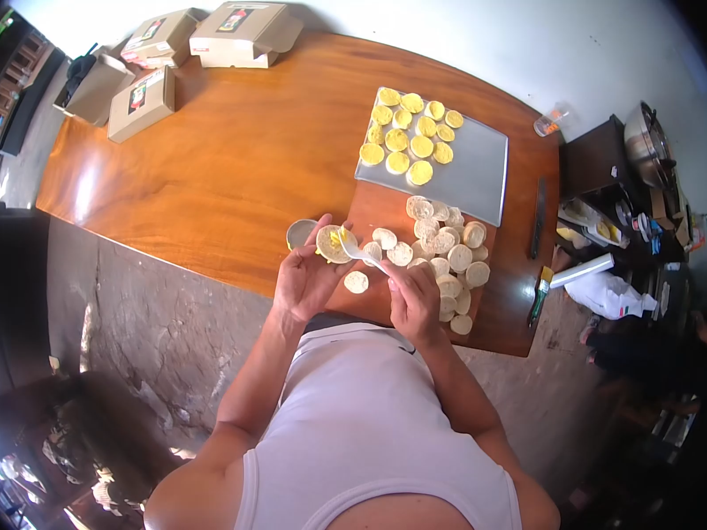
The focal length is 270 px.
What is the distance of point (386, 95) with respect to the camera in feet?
2.271

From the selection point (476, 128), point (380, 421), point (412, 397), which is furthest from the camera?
point (476, 128)

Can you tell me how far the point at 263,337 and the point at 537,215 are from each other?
0.869 m

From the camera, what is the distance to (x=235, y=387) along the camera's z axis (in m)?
0.362

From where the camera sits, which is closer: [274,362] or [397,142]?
[274,362]

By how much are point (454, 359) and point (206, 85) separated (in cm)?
103.3

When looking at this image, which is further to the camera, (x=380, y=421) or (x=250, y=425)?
(x=250, y=425)

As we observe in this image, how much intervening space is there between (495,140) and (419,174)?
0.328 meters

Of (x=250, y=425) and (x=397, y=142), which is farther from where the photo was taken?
(x=397, y=142)

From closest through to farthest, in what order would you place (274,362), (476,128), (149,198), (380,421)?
(380,421), (274,362), (149,198), (476,128)

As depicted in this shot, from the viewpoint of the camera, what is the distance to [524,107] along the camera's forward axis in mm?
772

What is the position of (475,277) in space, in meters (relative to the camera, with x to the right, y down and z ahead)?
(0.316, 0.032, 0.655)

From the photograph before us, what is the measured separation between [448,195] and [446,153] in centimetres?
12.7

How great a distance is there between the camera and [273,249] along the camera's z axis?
27.11 inches

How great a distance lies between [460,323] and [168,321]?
1.648 m

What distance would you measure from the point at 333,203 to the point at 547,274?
73.3 centimetres

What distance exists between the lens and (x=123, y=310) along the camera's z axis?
138.8 centimetres

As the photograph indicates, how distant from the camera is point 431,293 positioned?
1.187ft

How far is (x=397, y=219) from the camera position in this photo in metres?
0.692

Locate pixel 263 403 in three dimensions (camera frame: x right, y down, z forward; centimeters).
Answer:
(-13.4, 21.3, 36.0)

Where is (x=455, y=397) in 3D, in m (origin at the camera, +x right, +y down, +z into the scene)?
(0.169, 0.215, 0.384)

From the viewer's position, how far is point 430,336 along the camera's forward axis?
0.384 metres

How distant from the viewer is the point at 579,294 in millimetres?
1378
